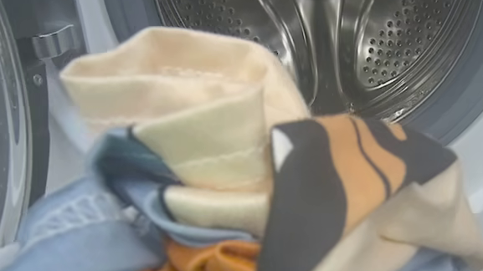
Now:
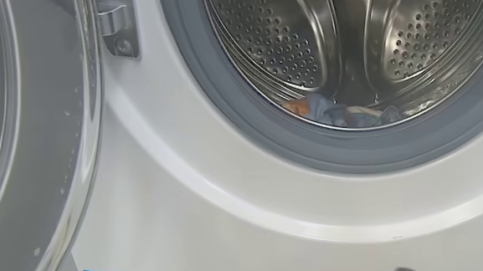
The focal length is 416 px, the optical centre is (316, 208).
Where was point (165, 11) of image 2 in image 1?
[116, 28]
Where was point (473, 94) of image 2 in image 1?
[441, 104]
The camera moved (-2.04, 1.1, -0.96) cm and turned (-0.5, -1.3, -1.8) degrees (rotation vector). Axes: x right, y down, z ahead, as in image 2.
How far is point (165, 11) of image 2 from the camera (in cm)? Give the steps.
Same point in image 1: (116, 28)
Lens distortion: small
Corrected for the turn = (116, 28) rotated by (0.5, 1.3, 1.8) degrees = (132, 20)
Parallax in x = 132 - 165 = -33 px
Pixels from centre = 132 - 316 = -184 px
Depth = (focal length × move right - pixels from centre × move ahead) / parallax = (416 × (-2.04) - (-184) × (-0.96)) / (-33) = (-848.64 - 176.64) / (-33) = -1025.28 / (-33) = 31.1 cm
